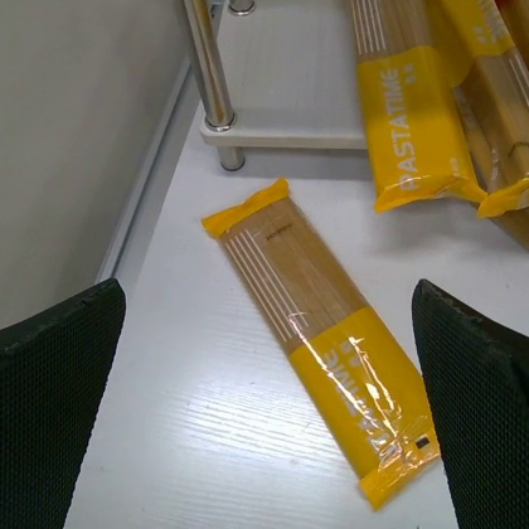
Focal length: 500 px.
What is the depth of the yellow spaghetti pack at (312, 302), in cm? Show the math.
True size: about 26.7 cm
Edges: (250, 197), (416, 474)
Size in pixels = sqrt((416 - 250)^2 + (474 - 197)^2) = 323 px
Depth = focal length * true size / size in pixels = 500 * 26.7 / 323 = 41.3 cm
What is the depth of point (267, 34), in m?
0.51
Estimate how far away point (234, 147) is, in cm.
48.4
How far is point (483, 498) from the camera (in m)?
0.09
